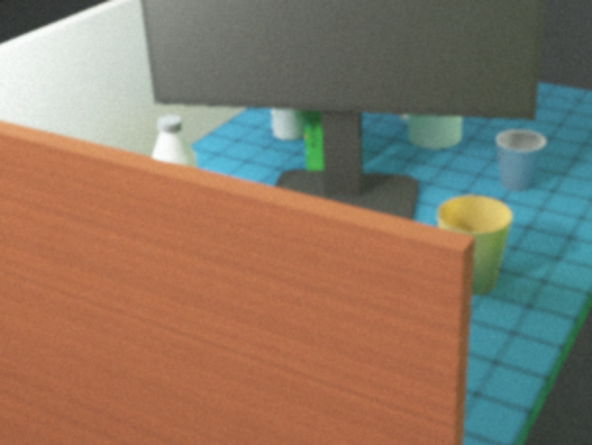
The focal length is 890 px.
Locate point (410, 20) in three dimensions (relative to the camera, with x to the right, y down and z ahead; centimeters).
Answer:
(15.1, -26.7, 116.2)

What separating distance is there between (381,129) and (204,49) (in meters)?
0.42

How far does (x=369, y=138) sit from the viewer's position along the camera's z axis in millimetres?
1518

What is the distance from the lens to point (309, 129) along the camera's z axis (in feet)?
4.52

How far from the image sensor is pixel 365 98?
1231 mm

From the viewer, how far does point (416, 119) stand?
1466mm

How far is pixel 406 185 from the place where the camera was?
1348mm

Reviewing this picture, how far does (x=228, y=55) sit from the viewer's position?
1241 millimetres

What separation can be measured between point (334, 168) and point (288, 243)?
0.68 metres

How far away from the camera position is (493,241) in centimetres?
106.2

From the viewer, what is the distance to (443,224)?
1.07m

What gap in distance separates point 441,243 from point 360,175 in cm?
74.4

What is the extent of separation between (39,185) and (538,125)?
1.02 metres

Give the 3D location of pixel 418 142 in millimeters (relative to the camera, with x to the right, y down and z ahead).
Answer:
(206, -134, 1484)

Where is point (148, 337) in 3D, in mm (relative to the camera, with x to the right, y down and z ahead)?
(-126, 98, 775)

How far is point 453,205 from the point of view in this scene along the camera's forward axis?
3.686 feet
